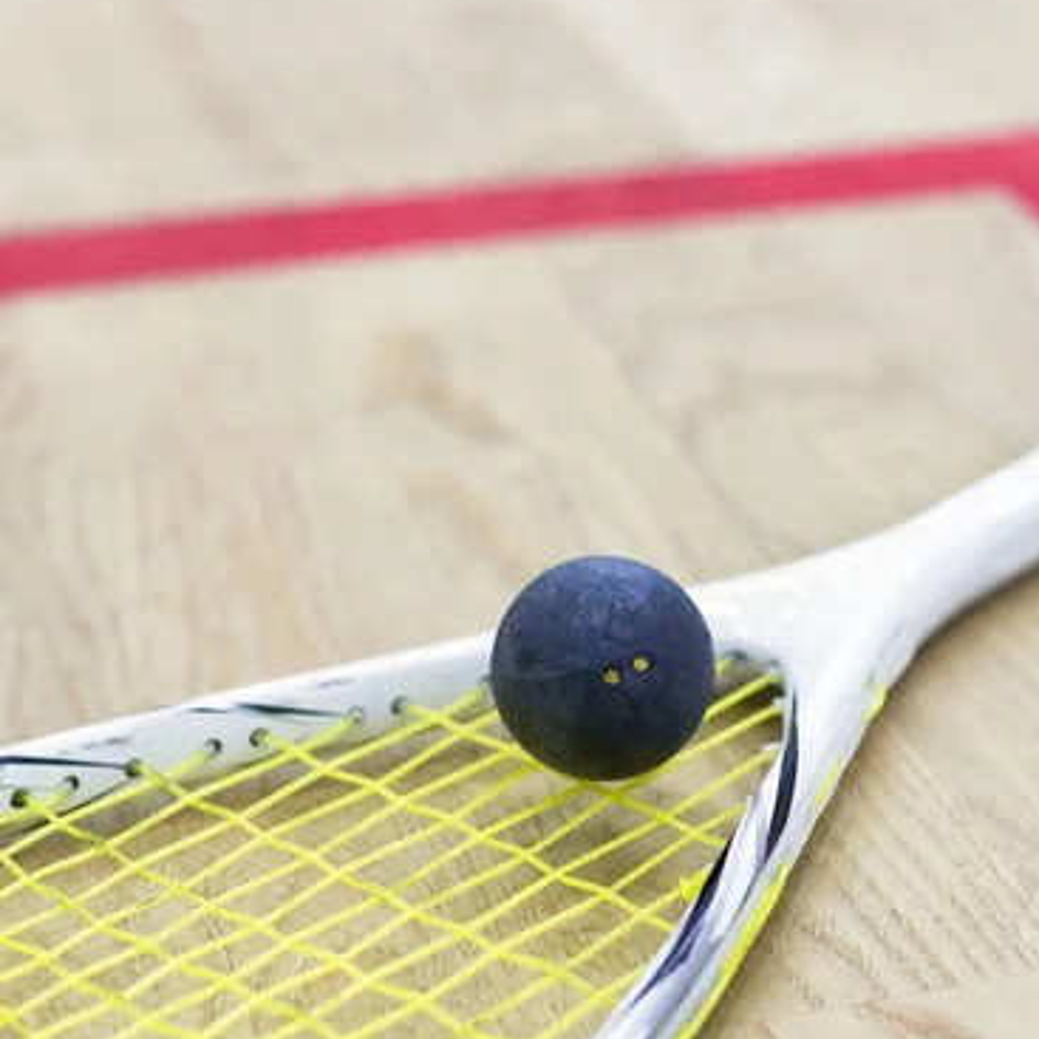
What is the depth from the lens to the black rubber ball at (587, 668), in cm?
67.8
